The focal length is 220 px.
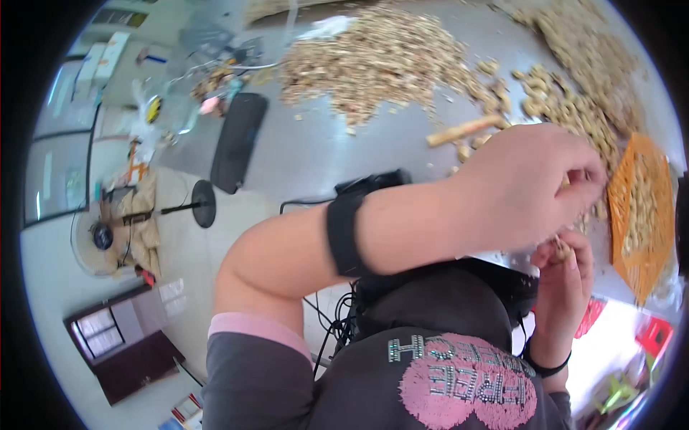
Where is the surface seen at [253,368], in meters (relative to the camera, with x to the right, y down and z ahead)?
(-0.075, 0.101, 0.123)

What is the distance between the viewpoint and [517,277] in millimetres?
314

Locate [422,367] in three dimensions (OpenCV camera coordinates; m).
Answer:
(0.058, 0.126, 0.165)

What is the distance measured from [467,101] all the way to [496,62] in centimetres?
8.1

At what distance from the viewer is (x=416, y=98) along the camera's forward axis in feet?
0.706

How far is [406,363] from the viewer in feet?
0.569

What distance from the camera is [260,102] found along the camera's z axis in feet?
0.910

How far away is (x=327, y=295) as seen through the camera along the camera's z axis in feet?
3.496

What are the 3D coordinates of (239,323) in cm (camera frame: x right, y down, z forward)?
(-8.6, 7.0, 13.3)

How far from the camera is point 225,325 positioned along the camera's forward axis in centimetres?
13.6

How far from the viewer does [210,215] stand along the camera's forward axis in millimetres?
1283

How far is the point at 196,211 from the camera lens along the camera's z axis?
1310mm

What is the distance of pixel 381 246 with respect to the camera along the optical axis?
0.127m
